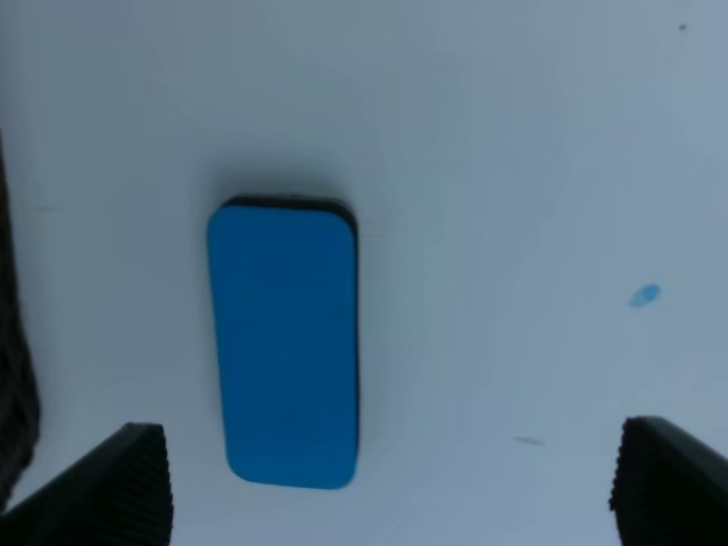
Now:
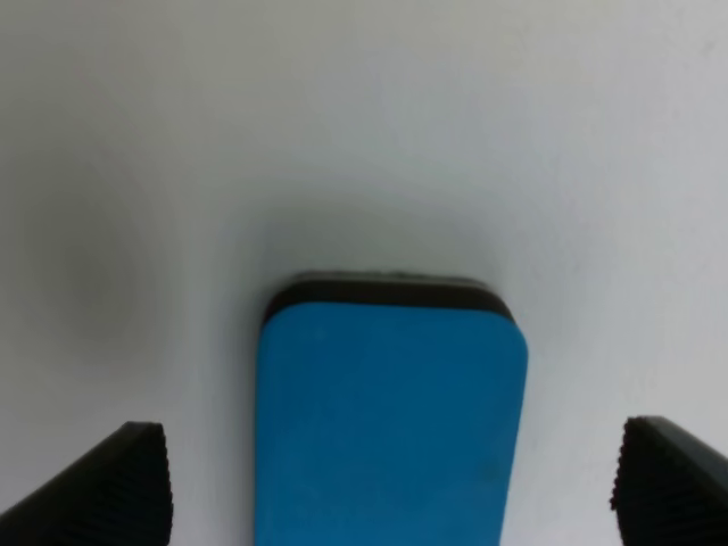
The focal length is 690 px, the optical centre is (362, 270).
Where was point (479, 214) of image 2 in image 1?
[333, 162]
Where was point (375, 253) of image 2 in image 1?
[280, 183]
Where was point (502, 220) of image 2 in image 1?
[345, 165]
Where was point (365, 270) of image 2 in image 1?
[275, 192]
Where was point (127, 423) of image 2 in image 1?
on the gripper
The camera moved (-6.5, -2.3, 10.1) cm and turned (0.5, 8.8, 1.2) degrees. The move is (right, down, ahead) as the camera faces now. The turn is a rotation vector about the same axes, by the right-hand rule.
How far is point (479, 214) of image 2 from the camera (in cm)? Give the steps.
Same point in image 1: (333, 162)
Lens distortion: small
Without the rotation = (333, 162) rotated by (-0.5, -8.8, -1.2) degrees = (223, 168)
Shift in x = 223 - 479 = -256 px
Pixels from centre = 223 - 362 = -139 px
Depth = (focal length * move right - pixels from centre * move ahead) / shift = (690 * (-6.5) - (-139) * 10.1) / (-256) = (-4485 - (-1403.9)) / (-256) = -3081.1 / (-256) = 12.0 cm
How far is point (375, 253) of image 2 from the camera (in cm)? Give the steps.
Same point in image 1: (280, 183)
Lens distortion: small
Without the rotation = (280, 183) rotated by (-0.5, -8.8, -1.2) degrees = (168, 189)
Shift in x = 168 - 375 = -207 px
Pixels from centre = 168 - 362 = -194 px
Depth = (focal length * move right - pixels from centre * move ahead) / shift = (690 * (-6.5) - (-194) * 10.1) / (-207) = (-4485 - (-1959.4)) / (-207) = -2525.6 / (-207) = 12.2 cm
